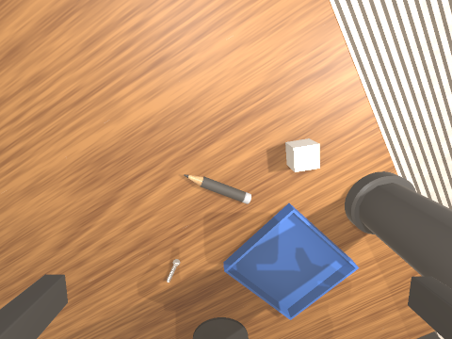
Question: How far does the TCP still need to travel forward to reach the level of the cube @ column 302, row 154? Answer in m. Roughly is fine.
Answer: I'd say 0.22 m.

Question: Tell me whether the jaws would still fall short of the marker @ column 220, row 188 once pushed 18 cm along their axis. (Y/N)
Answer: Y

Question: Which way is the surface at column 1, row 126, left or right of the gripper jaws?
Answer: Left for the surface at column 1, row 126.

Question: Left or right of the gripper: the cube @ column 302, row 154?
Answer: Hmm, right.

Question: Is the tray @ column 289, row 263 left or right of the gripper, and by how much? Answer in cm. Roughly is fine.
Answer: From here, 11 cm to the right.

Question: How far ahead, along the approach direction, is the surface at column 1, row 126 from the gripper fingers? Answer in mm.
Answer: About 236 mm.

